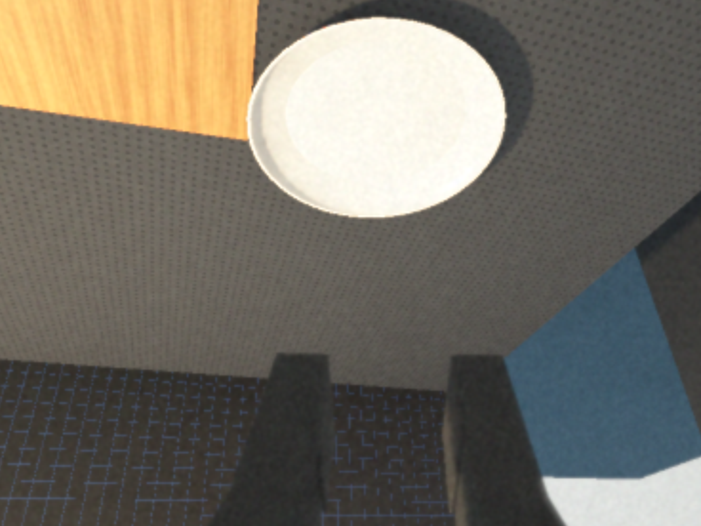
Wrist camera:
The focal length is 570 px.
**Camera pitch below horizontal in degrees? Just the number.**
34

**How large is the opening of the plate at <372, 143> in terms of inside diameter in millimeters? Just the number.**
230

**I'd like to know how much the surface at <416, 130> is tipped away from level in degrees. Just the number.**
0

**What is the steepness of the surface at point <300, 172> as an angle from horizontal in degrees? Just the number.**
27

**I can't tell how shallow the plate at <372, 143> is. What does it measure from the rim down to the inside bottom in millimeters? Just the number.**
20

